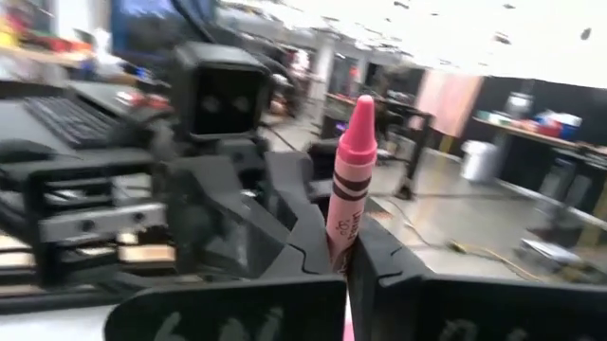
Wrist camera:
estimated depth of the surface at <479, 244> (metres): 2.79
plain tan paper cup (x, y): Not in frame.
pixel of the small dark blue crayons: Not found.
